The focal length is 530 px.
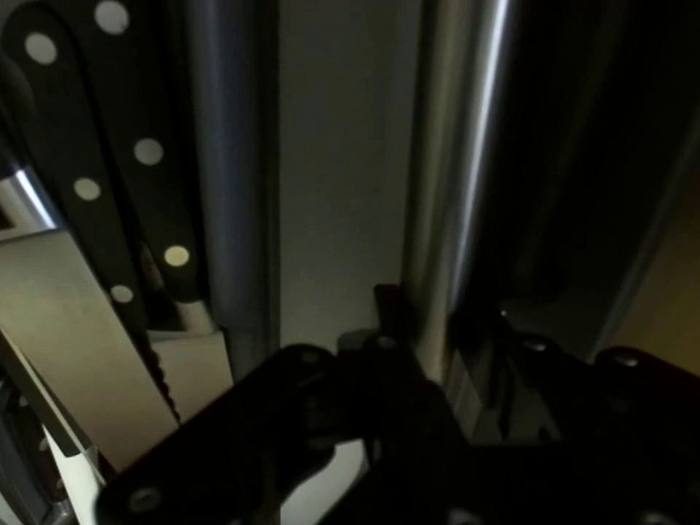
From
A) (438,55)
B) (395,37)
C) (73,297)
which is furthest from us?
(73,297)

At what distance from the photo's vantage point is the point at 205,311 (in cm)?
18.4

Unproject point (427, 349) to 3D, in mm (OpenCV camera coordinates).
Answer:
(23, 26, 158)

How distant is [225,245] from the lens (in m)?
0.161

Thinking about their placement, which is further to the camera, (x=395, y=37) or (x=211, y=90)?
(x=395, y=37)

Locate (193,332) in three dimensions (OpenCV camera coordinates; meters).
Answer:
(-0.056, 0.025, 0.189)

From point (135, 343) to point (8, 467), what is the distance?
0.099 m

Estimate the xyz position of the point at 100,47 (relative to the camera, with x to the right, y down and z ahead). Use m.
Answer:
(-0.062, -0.054, 0.132)

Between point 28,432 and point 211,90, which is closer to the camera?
point 211,90

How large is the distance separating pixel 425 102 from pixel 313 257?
9.0cm

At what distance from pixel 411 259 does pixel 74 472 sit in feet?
0.630

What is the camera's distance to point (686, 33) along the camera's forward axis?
12.1 cm

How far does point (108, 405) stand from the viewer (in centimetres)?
20.1

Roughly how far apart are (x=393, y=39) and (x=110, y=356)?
14.3cm

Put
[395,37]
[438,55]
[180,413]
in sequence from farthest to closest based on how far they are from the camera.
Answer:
[180,413] → [395,37] → [438,55]

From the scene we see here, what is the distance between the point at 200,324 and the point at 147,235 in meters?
0.040

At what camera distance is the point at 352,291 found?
0.209m

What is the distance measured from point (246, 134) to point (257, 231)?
0.110ft

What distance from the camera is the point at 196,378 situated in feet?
0.671

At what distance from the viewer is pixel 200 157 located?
14.4cm

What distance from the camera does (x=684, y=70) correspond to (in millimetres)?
124

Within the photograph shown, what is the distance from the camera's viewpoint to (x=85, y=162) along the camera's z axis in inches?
5.95

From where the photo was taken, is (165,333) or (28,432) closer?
(165,333)
